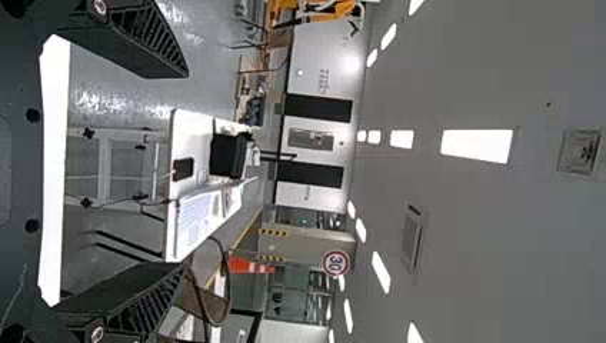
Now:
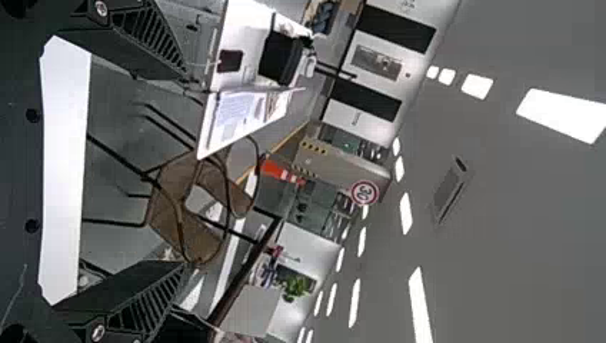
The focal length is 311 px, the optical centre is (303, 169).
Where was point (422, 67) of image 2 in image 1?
[351, 134]
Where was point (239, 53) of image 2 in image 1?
[190, 160]
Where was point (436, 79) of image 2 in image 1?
[366, 141]
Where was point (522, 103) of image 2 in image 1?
[442, 144]
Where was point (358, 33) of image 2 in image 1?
[287, 118]
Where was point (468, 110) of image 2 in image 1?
[402, 161]
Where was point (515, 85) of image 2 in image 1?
[432, 130]
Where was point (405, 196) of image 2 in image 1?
[375, 254]
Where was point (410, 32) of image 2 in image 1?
[331, 107]
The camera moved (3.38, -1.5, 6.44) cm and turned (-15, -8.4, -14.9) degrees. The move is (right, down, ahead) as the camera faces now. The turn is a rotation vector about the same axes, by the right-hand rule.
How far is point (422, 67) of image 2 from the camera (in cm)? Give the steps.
Same point in image 1: (351, 134)
Lens distortion: small
With the camera's turn undone = (351, 134) rotated by (15, 8.4, 14.9) degrees = (423, 67)
Shift in x = 423 - 422 = 1 px, too small to triangulate
Depth by eye ≈ 835.5 cm
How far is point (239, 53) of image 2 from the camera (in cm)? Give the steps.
Same point in image 1: (190, 160)
Lens distortion: small
With the camera's turn undone = (190, 160) rotated by (15, 8.4, 14.9) degrees = (251, 55)
Shift in x = 251 - 239 = 12 px
Pixels from centre = 251 - 303 = -52 px
Depth = (focal length * move right - pixels from centre * move ahead) / shift = (311 * 3.38 - (-52) * 6.44) / 12 = (1051.18 - (-334.88)) / 12 = 1386.06 / 12 = 115.5 cm
